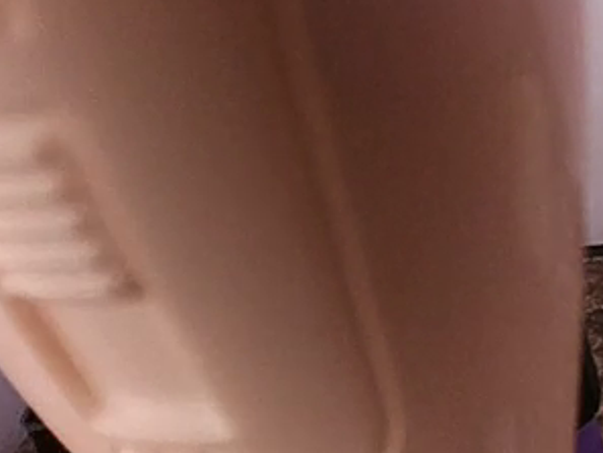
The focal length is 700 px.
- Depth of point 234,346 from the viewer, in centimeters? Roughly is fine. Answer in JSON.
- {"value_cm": 4}
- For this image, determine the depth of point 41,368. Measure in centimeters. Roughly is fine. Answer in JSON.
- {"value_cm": 4}
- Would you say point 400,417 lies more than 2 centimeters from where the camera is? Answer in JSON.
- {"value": true}
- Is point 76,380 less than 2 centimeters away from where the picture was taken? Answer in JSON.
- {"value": false}
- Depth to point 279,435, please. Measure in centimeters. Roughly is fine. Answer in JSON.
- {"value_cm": 4}
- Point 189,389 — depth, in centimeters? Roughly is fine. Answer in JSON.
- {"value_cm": 4}
